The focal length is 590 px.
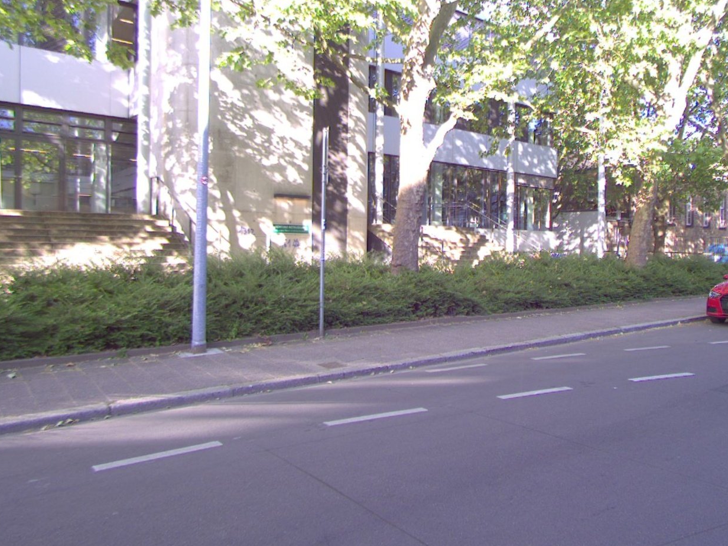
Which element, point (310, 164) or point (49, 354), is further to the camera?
point (310, 164)

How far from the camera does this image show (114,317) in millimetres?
7873

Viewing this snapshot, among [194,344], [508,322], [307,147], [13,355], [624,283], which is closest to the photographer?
[13,355]

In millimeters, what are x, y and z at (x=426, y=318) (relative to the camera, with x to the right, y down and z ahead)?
(1166, 799, 10841)

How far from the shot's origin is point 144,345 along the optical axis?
805cm

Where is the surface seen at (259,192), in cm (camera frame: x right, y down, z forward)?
(-308, -231, 1757)

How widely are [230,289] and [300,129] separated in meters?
9.93

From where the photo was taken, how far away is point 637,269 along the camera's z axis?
16080 mm

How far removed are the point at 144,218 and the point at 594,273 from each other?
12.1 m

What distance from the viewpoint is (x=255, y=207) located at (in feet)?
57.5

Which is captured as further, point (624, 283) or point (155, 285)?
point (624, 283)

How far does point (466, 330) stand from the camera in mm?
10238

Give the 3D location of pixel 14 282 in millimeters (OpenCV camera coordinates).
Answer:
(-4707, 114, 8276)

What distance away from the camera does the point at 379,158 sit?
21.3 metres

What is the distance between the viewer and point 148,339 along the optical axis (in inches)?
320

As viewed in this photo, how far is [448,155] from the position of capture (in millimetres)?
28566

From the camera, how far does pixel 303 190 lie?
18.4 meters

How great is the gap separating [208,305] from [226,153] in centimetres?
876

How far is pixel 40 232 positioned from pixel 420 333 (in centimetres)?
971

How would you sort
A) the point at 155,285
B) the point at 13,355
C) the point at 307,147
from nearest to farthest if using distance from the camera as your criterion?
the point at 13,355, the point at 155,285, the point at 307,147

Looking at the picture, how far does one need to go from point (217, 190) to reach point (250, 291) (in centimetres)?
826

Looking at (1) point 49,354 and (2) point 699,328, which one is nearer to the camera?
(1) point 49,354

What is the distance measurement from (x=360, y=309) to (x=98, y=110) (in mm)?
13817
